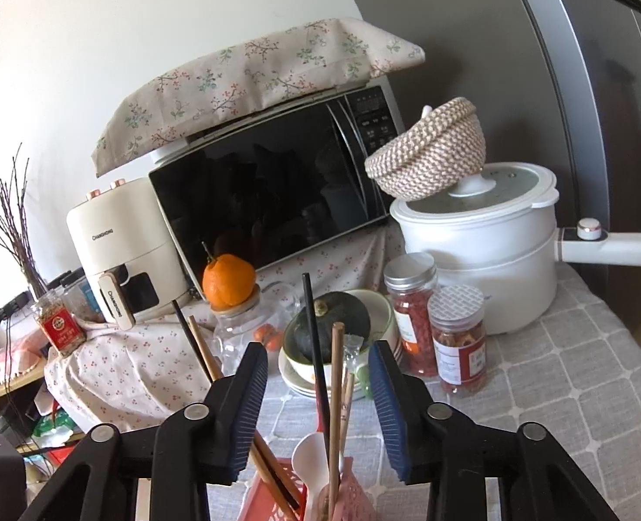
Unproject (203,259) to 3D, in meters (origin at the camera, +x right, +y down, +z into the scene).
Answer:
(-0.210, -0.002, 0.543)

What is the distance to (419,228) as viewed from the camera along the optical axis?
0.361m

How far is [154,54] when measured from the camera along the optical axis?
66.7 cm

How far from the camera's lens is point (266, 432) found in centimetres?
36.5

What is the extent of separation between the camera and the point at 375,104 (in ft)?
1.757

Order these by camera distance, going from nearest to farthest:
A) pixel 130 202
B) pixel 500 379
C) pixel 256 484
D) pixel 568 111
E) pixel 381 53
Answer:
pixel 256 484 → pixel 500 379 → pixel 568 111 → pixel 381 53 → pixel 130 202

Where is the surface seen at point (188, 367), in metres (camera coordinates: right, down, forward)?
(-0.267, 0.216, 0.579)

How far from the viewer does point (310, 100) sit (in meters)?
0.512

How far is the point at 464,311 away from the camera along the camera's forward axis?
10.92 inches

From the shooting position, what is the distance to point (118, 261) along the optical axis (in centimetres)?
54.5

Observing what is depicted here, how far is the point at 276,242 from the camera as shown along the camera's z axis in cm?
57.6

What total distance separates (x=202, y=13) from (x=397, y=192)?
0.807 m

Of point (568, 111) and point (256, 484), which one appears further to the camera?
point (568, 111)

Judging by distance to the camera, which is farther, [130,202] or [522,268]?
[130,202]

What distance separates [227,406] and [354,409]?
1.062ft

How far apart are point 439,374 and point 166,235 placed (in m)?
0.569

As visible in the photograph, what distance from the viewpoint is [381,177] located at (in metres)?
0.413

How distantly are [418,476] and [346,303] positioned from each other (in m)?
0.336

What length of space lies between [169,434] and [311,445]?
151 mm

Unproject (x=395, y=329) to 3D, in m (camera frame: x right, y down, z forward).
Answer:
(0.091, 0.084, 0.372)

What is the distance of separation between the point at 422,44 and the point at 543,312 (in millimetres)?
622

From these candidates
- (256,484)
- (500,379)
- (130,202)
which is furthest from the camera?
(130,202)

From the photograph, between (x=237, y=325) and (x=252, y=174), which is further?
(x=252, y=174)
